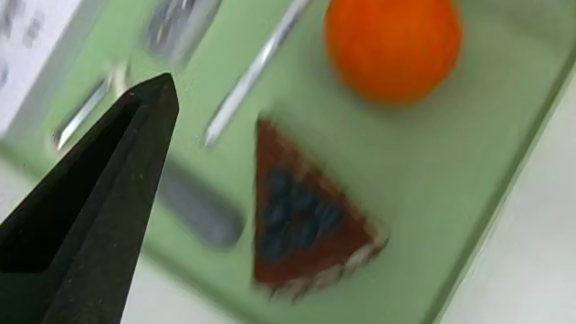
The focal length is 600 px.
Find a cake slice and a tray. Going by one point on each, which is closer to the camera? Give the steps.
Cake slice: at (315, 238), depth ~ 30.1 cm
Tray: at (424, 161), depth ~ 34.9 cm
Depths: 30.1 < 34.9
Closer to the camera: cake slice
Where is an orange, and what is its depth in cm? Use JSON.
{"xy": [392, 21], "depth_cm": 29.6}
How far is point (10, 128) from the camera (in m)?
0.358
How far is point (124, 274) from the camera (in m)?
0.098
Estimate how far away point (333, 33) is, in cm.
31.5
